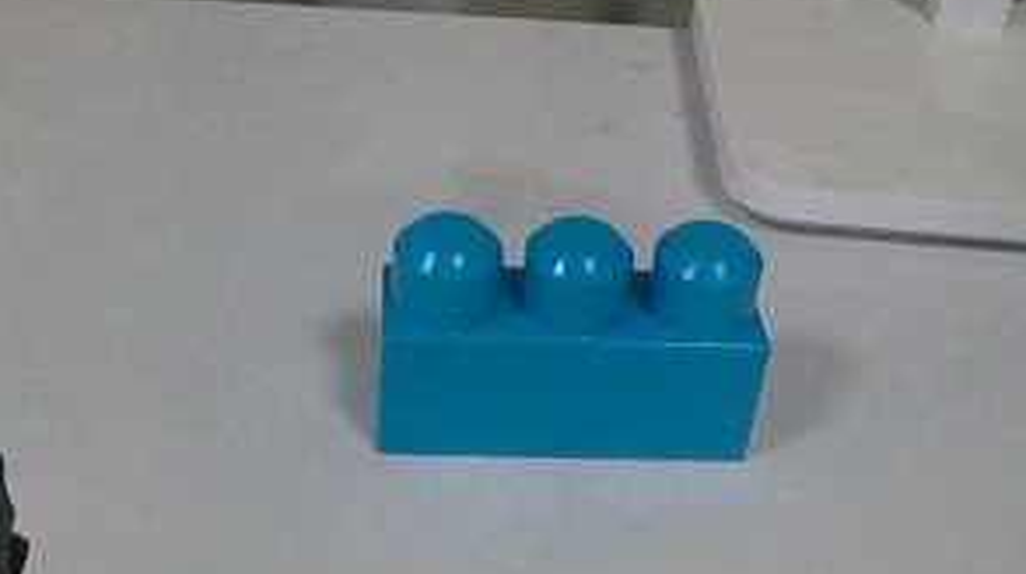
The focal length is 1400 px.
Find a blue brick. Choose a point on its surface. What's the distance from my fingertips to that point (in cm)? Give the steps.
Where the fingertips would meet: pixel (581, 497), depth: about 10.2 cm
Blue brick: pixel (562, 355), depth: about 34.0 cm
Ahead = object depth - fingertip depth = 34.0 - 10.2 = 23.8 cm
Right of the fingertips: about 1.9 cm
Down from the fingertips: about 0.9 cm
Total distance = sqrt(ahead^2 + right^2 + down^2) = sqrt(23.8^2 + 1.9^2 + 0.9^2) = 23.9 cm
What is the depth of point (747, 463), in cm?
36.2
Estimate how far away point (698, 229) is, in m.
0.346
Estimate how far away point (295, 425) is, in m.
0.366
